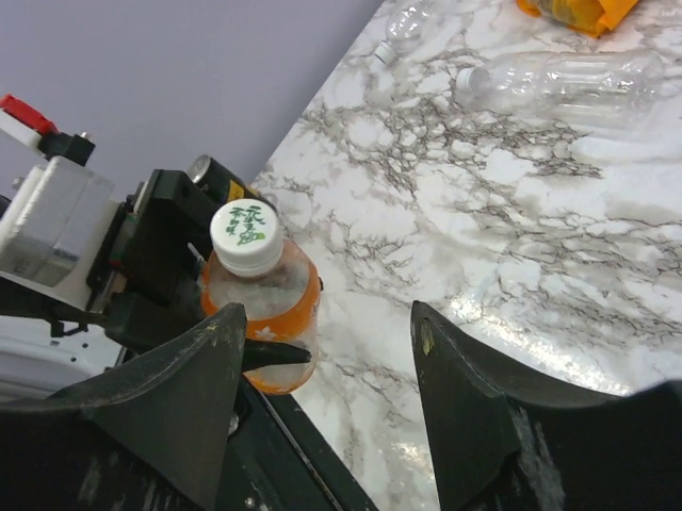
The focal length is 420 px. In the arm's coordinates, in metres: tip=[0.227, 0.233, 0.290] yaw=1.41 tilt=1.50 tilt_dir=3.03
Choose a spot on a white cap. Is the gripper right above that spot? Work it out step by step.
White cap: pixel (247, 236)
Going straight down, the gripper lands at: (536, 442)
Error right in the picture ≈ -0.035 m
Error up in the picture ≈ 0.043 m
Picture right, in the arm's axes = (cos(yaw), sin(yaw)) = (cos(1.41), sin(1.41)) = (0.160, 0.987)
Picture up, in the arm's axes = (-sin(yaw), cos(yaw)) = (-0.987, 0.160)
Move = error right × picture right + error up × picture up = -0.035 × (0.160, 0.987) + 0.043 × (-0.987, 0.160) = (-0.048, -0.028) m
Goal = tip + move = (0.227, 0.233) + (-0.048, -0.028) = (0.179, 0.205) m
Distance to move = √((-0.048)² + (-0.028)²) = 0.056 m
Lined up (within 0.02 m)? 0.056 ≥ 0.02, so no
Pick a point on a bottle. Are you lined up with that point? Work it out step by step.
Bottle: pixel (598, 89)
Going straight down, the gripper lands at: (536, 442)
Error right in the picture ≈ 0.154 m
Error up in the picture ≈ 0.323 m
Picture right, in the arm's axes = (cos(yaw), sin(yaw)) = (cos(1.41), sin(1.41)) = (0.160, 0.987)
Picture up, in the arm's axes = (-sin(yaw), cos(yaw)) = (-0.987, 0.160)
Move = error right × picture right + error up × picture up = 0.154 × (0.160, 0.987) + 0.323 × (-0.987, 0.160) = (-0.294, 0.204) m
Goal = tip + move = (0.227, 0.233) + (-0.294, 0.204) = (-0.067, 0.437) m
Distance to move = √((-0.294)² + 0.204²) = 0.358 m
Lined up (within 0.02 m)? 0.358 ≥ 0.02, so no
